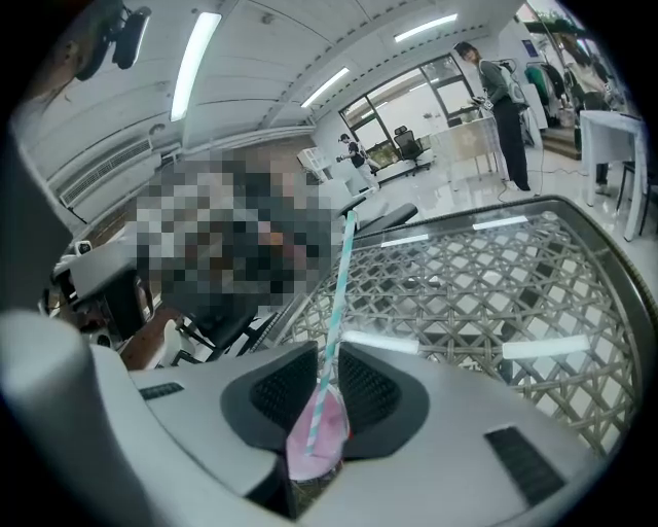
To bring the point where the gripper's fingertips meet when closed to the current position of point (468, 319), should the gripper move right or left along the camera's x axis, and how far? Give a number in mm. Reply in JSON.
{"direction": "right", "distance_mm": 172}

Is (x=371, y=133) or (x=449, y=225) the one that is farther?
(x=371, y=133)

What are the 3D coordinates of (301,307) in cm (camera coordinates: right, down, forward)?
(-5.9, 9.7, 32.8)

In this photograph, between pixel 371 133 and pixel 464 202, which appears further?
pixel 371 133

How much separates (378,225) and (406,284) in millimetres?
282

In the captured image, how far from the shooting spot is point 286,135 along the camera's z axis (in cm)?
289.4

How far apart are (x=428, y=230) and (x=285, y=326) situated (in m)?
0.36

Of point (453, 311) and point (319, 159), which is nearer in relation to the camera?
point (453, 311)

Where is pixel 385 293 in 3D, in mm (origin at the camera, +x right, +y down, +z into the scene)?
(93, 52, 245)

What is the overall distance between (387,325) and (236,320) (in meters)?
1.18

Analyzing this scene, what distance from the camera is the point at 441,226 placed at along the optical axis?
27.3 centimetres

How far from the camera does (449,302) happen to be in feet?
0.56

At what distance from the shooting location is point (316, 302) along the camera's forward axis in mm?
322

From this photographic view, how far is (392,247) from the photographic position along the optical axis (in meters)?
0.33

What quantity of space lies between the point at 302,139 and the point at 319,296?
15.257 ft

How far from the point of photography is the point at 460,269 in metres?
0.19

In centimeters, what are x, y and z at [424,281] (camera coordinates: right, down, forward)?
(14.8, 2.9, 21.8)

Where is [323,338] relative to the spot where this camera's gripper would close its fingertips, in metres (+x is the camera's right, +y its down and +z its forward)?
(-0.002, 0.071, 0.132)

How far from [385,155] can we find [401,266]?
14.369 feet

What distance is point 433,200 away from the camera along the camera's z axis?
1.68m

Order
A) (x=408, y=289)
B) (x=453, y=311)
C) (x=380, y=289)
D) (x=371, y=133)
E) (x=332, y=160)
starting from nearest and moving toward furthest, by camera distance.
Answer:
(x=453, y=311)
(x=408, y=289)
(x=380, y=289)
(x=371, y=133)
(x=332, y=160)

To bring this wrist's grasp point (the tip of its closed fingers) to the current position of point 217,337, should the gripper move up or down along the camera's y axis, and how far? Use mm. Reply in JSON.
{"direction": "down", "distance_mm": 526}

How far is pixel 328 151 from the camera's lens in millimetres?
3789

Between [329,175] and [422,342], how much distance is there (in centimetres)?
458.9

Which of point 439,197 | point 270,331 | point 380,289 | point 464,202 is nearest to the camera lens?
point 380,289

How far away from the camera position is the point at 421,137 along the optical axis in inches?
106.56

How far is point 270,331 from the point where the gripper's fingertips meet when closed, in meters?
0.25
